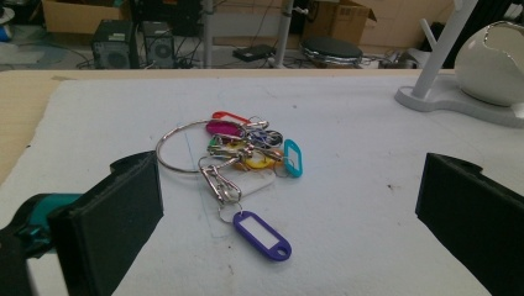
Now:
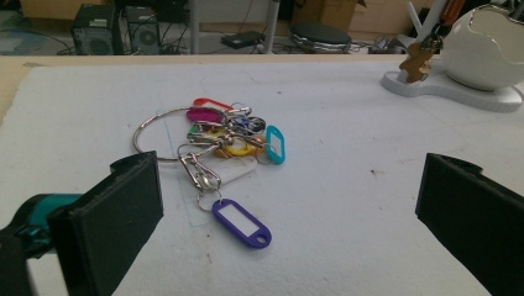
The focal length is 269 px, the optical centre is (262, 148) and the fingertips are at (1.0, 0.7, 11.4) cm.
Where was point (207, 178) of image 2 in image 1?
[228, 190]
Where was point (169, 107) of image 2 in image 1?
[190, 120]
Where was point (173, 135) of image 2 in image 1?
[194, 147]
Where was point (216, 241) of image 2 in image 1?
[238, 252]
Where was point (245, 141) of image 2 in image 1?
[264, 154]
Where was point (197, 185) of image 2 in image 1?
[218, 197]
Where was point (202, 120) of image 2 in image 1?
[221, 133]
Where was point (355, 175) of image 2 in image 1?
[372, 190]
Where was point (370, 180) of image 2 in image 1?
[387, 195]
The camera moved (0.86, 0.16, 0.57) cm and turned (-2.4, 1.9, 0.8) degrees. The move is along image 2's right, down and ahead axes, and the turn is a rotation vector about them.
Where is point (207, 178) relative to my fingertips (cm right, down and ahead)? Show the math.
Match in image 1: (228, 190)
Lens distortion: small
With the camera's turn undone = (228, 190) rotated by (2.4, -1.9, -0.8) degrees = (220, 179)
Disparity in x = 220 - 207 = 13 px
Pixels from centre = 220 - 262 = -42 px
Depth = (focal length * move right - pixels from centre * move ahead) / disparity = (269 * 0.86 - (-42) * 0.57) / 13 = (231.34 - (-23.94)) / 13 = 255.28 / 13 = 19.6 cm
Right of the camera = (x - centre x) * depth / focal length = (207 - 262) * 19.6 / 269 = -4.0 cm
Down from the camera = (y - centre y) * depth / focal length = (178 - 148) * 19.6 / 269 = 2.2 cm
Offset = (right, down, depth) - fingertips = (-4.0, 2.2, 19.6) - (1.0, 0.7, 11.4) = (-5.0, 1.5, 8.2) cm
Between the fingers? no
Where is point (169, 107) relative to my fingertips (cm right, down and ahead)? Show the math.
Match in image 1: (190, 120)
Lens distortion: small
With the camera's turn undone = (190, 120) rotated by (2.4, -1.9, -0.8) degrees = (179, 109)
Disparity in x = 179 - 169 = 10 px
Pixels from centre = 179 - 262 = -83 px
Depth = (focal length * move right - pixels from centre * move ahead) / disparity = (269 * 0.86 - (-83) * 0.57) / 10 = (231.34 - (-47.31)) / 10 = 278.65 / 10 = 27.9 cm
Right of the camera = (x - centre x) * depth / focal length = (169 - 262) * 27.9 / 269 = -9.6 cm
Down from the camera = (y - centre y) * depth / focal length = (107 - 148) * 27.9 / 269 = -4.3 cm
Offset = (right, down, depth) - fingertips = (-9.6, -4.3, 27.9) - (1.0, 0.7, 11.4) = (-10.6, -5.0, 16.5) cm
Between the fingers? no
